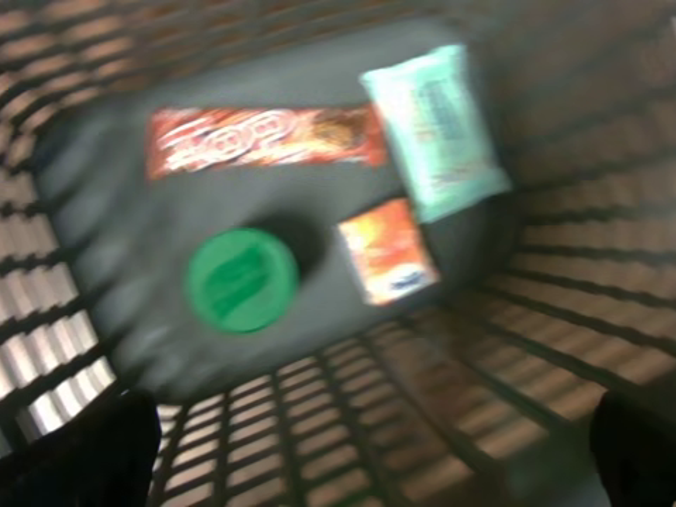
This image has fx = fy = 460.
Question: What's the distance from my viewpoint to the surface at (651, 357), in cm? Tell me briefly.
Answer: Looking through the camera, the surface at (651, 357) is about 20.7 cm away.

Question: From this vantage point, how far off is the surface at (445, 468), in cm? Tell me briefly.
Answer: The surface at (445, 468) lies at roughly 18.4 cm from the camera.

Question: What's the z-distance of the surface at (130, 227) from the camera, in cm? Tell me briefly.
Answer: The z-distance from the camera to the surface at (130, 227) is 35.2 cm.

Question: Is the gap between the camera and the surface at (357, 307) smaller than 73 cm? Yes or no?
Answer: Yes.

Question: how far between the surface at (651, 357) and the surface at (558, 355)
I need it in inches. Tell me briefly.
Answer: The estimated distance from the surface at (558, 355) to the surface at (651, 357) is 1.7 in.

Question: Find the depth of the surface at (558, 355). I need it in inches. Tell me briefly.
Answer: The surface at (558, 355) lies at roughly 9.3 in from the camera.

